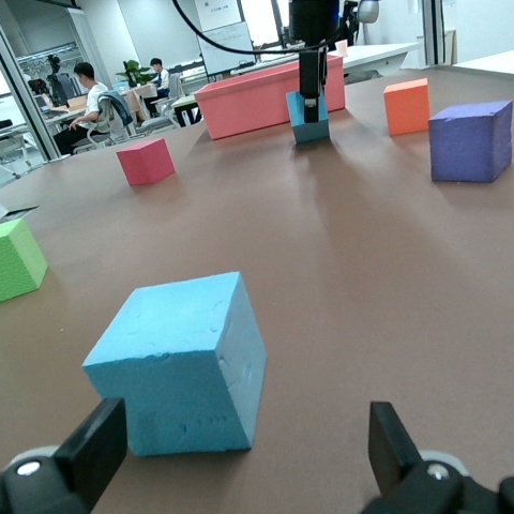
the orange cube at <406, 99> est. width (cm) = 6
